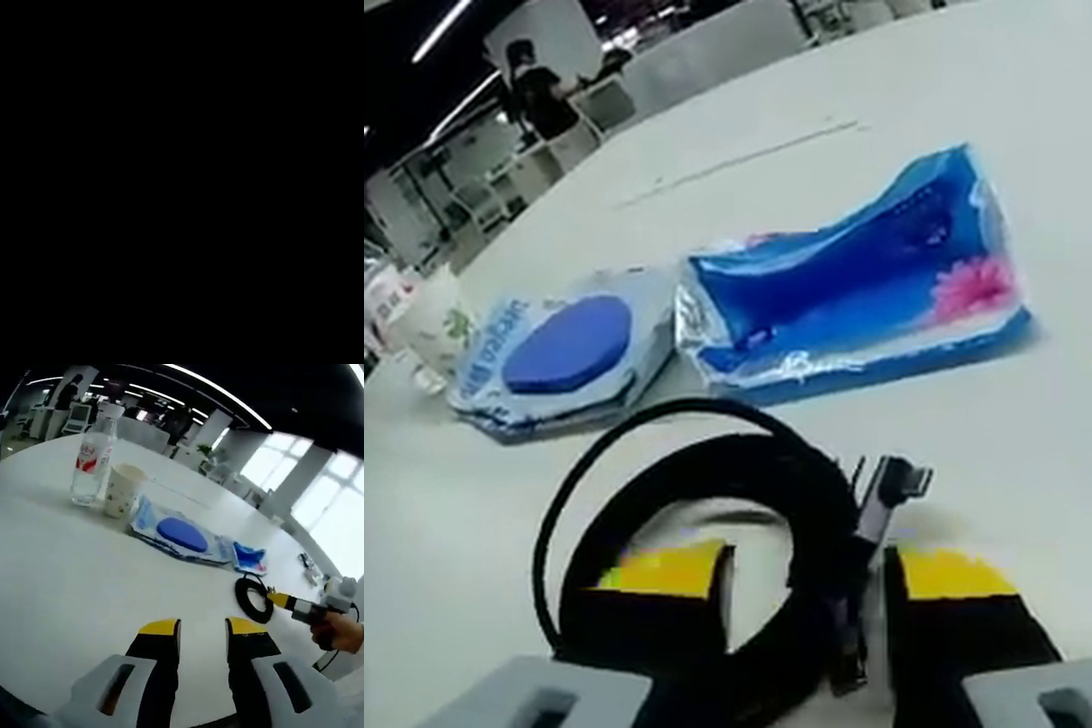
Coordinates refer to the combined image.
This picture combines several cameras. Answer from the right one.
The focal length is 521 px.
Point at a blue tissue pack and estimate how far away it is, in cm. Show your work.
Pixel: (853, 282)
Endpoints: (695, 367), (1006, 233)
Size in pixels = √((1006 - 695)² + (367 - 233)²) = 339 px
Actual size ≈ 13.4 cm
Depth = focal length · actual size / size in pixels = 521 · 13.4 / 339 = 20.6 cm
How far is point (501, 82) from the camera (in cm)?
423.3
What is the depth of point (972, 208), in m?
0.187
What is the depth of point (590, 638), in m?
0.065
